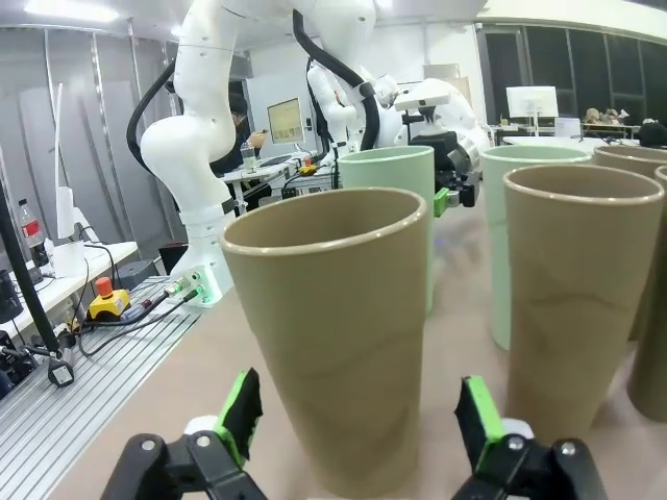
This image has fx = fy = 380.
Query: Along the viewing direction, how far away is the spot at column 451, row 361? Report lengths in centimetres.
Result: 29.6cm
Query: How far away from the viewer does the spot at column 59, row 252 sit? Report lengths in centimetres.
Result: 77.8cm
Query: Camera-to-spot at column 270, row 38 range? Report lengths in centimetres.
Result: 500.8cm
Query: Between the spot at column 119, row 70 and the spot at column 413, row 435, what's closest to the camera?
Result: the spot at column 413, row 435
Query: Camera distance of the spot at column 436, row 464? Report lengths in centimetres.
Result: 20.6cm
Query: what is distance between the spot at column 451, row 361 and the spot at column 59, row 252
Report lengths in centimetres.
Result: 94.2cm
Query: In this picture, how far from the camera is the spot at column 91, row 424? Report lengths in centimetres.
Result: 45.7cm
